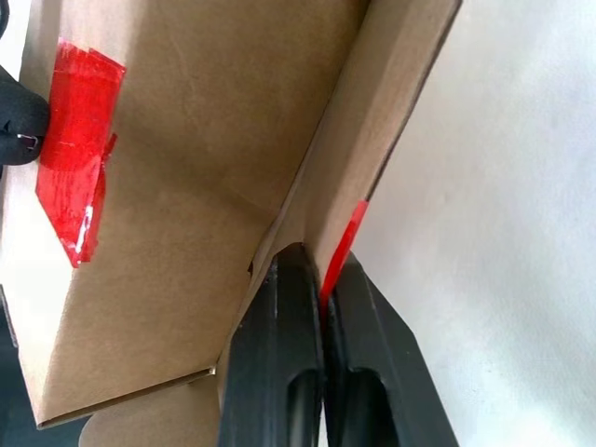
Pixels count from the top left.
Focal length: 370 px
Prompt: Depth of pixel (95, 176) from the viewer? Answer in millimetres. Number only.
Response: 75

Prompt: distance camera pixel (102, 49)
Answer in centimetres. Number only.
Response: 7.0

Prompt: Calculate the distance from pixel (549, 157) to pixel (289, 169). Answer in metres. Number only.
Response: 0.072

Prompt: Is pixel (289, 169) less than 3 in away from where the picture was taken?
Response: No.

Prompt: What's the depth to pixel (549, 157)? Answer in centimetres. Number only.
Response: 9.9

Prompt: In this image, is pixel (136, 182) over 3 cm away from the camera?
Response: Yes.

